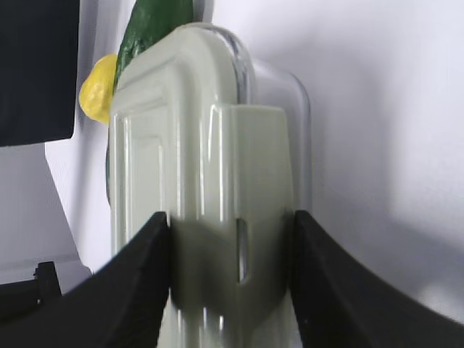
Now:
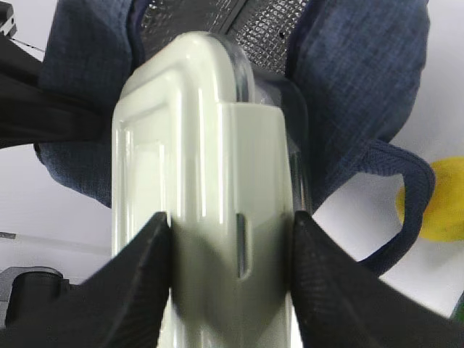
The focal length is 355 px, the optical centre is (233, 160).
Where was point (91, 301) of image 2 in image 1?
on the gripper
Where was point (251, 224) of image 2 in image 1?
moved
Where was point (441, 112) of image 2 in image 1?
[119, 26]
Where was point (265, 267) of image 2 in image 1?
moved
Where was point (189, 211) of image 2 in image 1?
moved
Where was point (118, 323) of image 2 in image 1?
on the gripper
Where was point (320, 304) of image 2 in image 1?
on the gripper
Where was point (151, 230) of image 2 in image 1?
on the gripper
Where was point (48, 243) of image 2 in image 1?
out of view
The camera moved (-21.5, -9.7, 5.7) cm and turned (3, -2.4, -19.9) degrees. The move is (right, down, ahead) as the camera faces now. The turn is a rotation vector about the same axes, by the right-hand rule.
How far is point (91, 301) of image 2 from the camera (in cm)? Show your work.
In image 1: it moves with the camera, so can't triangulate
Depth ≈ 7.0 cm
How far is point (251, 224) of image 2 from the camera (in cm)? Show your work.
In image 1: it moved, so can't triangulate
Depth ≈ 9.6 cm
